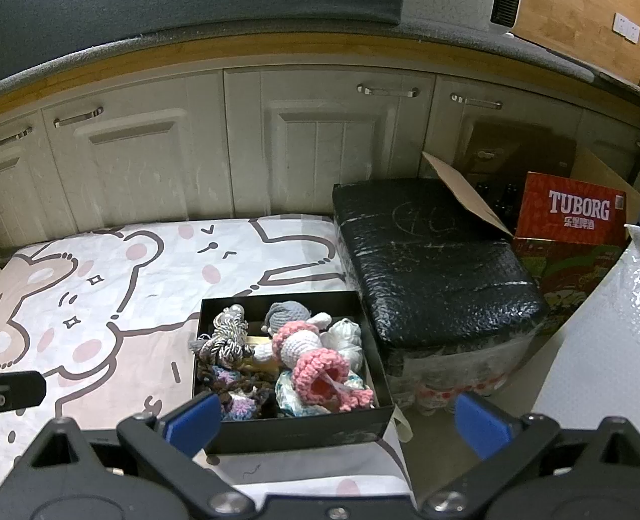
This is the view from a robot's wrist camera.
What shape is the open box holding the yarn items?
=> The open box is rectangular.
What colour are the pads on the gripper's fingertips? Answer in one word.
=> Blue
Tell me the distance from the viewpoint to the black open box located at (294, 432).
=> 344 mm.
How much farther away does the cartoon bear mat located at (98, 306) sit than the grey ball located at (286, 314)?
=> 72 mm.
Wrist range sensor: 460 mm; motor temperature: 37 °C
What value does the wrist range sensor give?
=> It reads 460 mm.
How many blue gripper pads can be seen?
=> There are two blue gripper pads.
